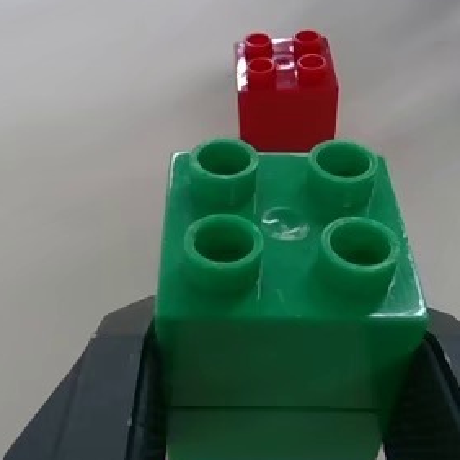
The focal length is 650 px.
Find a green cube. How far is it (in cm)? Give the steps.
Location: (292, 309)
Edge pixels: (157, 305), (424, 305)
Apparent size = 424 - 157 = 267 px
Real size ~ 3.1 cm
Distance from the camera = focal length * real size / apparent size = 650 * 3.1 / 267 = 7.5 cm
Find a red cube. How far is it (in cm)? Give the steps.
Location: (284, 75)
Edge pixels: (239, 94), (338, 88)
Apparent size = sqrt((338 - 239)**2 + (94 - 88)**2) = 99 px
Real size ~ 3.3 cm
Distance from the camera = focal length * real size / apparent size = 650 * 3.3 / 99 = 21.7 cm
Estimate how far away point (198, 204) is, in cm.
8.7
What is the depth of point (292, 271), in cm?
7.8
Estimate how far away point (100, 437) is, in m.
0.06
